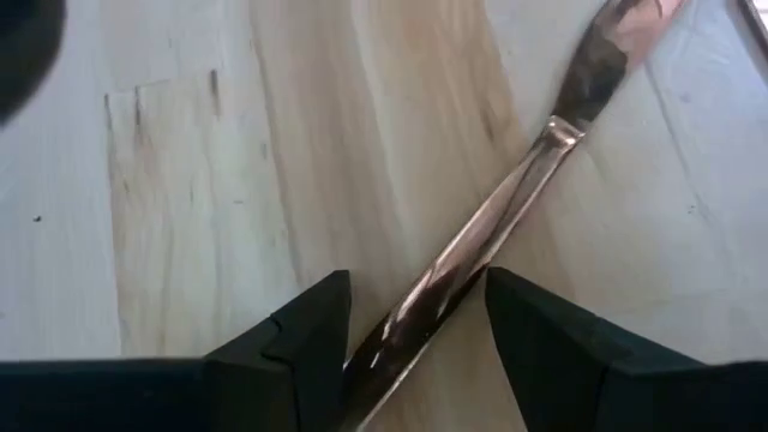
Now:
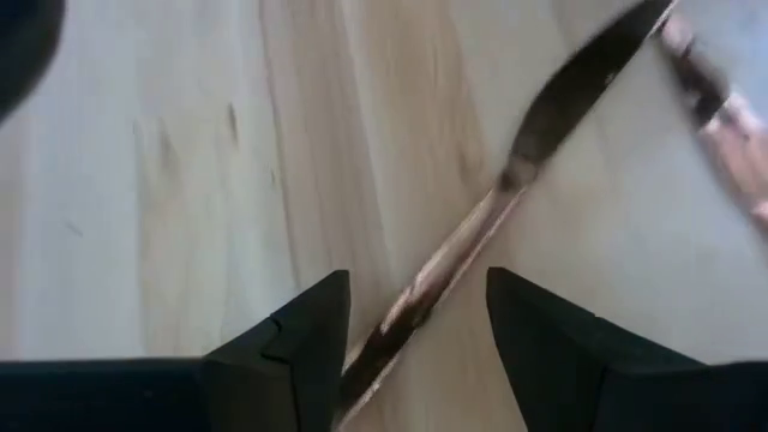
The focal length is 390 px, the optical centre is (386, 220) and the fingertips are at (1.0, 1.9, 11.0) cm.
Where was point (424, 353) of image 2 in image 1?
[452, 346]
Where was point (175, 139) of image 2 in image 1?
[150, 110]
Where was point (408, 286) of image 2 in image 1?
[428, 269]
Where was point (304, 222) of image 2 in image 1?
[302, 202]
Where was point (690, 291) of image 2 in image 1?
out of view
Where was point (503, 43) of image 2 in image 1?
out of view
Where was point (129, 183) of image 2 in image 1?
[98, 162]
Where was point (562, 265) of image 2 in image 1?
[612, 241]
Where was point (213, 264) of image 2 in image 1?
[198, 254]
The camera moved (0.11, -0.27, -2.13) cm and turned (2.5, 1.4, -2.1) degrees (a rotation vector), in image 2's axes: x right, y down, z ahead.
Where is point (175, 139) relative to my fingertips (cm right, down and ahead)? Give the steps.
In image 1: (150, 110)
Lens distortion: small
Without the rotation = (150, 110) rotated by (-2.5, -1.4, 2.1) degrees = (144, 118)
Parallax in x = 144 − 175 = -31 px
Pixels from centre = 144 − 386 = -242 px
Depth = (focal length × move right − pixels from centre × move ahead) / parallax = (390 × 0.11 − (-242) × (-2.13)) / (-31) = (42.9 − 515.46) / (-31) = -472.56 / (-31) = 15.2 cm
Right of the camera = (x − centre x) × depth / focal length = (175 − 386) × 15.2 / 390 = -8.2 cm
Down from the camera = (y − centre y) × depth / focal length = (139 − 220) × 15.2 / 390 = -3.2 cm
Offset = (right, down, depth) − fingertips = (-8.2, -3.2, 15.2) − (1.0, 1.9, 11.0) = (-9.2, -5.1, 4.2) cm
Would the fingertips close on that exact spot? no
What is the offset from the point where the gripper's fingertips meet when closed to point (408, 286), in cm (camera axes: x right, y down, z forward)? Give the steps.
In image 1: (428, 269)
Lens distortion: small
Without the rotation = (428, 269) rotated by (-2.5, -1.4, 2.1) degrees = (416, 288)
Parallax in x = 416 − 408 = 8 px, too small to triangulate
Estimated depth ≈ 13.1 cm
Right of the camera = (x − centre x) × depth / focal length = (408 − 386) × 13.1 / 390 = 0.7 cm
Down from the camera = (y − centre y) × depth / focal length = (286 − 220) × 13.1 / 390 = 2.2 cm
Offset = (right, down, depth) − fingertips = (0.7, 2.2, 13.1) − (1.0, 1.9, 11.0) = (-0.3, 0.3, 2.1) cm
Would the fingertips close on that exact spot? no
